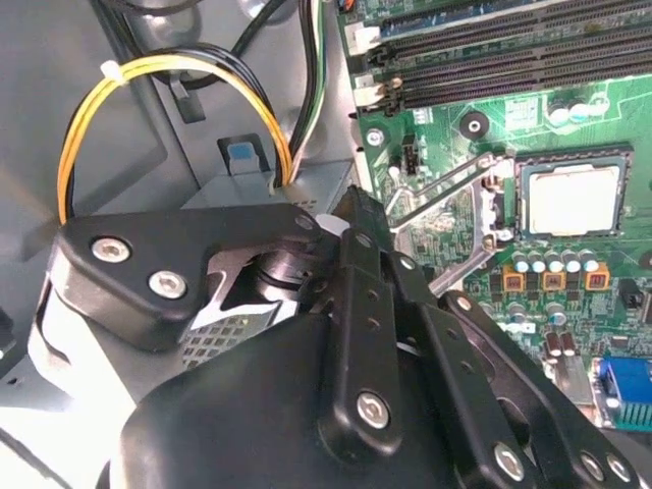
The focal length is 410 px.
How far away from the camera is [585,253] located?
190 millimetres

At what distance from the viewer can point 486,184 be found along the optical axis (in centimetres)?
18.3

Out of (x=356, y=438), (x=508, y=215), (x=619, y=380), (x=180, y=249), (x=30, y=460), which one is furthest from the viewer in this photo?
(x=619, y=380)

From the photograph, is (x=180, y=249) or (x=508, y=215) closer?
(x=180, y=249)

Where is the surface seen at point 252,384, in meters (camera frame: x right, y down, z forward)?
(-0.012, 0.024, 0.068)

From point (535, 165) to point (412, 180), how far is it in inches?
2.10

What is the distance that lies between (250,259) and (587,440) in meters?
0.09

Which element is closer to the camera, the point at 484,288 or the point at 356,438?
the point at 356,438

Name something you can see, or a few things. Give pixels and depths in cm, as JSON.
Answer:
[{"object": "cpu", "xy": [573, 200], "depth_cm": 17.0}, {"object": "green motherboard", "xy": [448, 122], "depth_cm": 17.5}]

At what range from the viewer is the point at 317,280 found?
0.375 ft

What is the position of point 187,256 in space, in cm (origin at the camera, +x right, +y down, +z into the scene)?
(-2.8, 0.3, 8.4)

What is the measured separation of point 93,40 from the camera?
181 mm

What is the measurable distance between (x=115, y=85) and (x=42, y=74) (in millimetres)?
51

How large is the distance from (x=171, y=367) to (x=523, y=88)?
0.16 meters

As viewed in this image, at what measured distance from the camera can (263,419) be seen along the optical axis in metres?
0.06

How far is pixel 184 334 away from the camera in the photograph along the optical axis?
7.6 cm

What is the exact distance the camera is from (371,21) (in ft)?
0.52

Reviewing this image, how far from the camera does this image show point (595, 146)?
0.16m
